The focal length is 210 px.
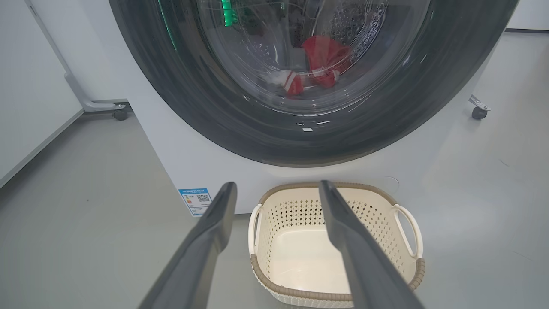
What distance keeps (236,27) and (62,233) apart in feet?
2.069

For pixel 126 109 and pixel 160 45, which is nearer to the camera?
pixel 160 45

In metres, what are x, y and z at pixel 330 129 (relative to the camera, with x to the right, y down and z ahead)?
(0.088, -0.030, 0.325)

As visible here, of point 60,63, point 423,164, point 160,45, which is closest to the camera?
point 160,45

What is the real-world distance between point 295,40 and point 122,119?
0.875 metres

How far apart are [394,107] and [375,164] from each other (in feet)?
0.465

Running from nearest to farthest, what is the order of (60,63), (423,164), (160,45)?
(160,45) < (423,164) < (60,63)

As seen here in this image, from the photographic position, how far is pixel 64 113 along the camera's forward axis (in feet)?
2.609

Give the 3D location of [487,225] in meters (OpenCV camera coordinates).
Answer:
(0.515, 0.183, 0.479)

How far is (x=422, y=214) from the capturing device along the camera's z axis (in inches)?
19.95

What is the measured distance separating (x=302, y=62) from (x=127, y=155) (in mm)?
675

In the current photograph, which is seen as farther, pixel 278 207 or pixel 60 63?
pixel 60 63

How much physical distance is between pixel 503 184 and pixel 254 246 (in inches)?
29.15

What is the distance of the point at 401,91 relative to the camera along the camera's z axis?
291 mm

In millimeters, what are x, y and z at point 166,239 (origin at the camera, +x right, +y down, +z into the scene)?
(-242, 207, 476)

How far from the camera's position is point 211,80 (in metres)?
0.282

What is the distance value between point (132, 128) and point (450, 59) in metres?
0.981

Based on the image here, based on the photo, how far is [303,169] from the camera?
1.332 ft

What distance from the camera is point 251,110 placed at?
30.7 cm

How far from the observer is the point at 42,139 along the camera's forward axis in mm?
715

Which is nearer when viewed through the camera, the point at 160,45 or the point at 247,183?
the point at 160,45

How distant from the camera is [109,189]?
59.8cm

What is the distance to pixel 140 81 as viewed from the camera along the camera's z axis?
0.932ft
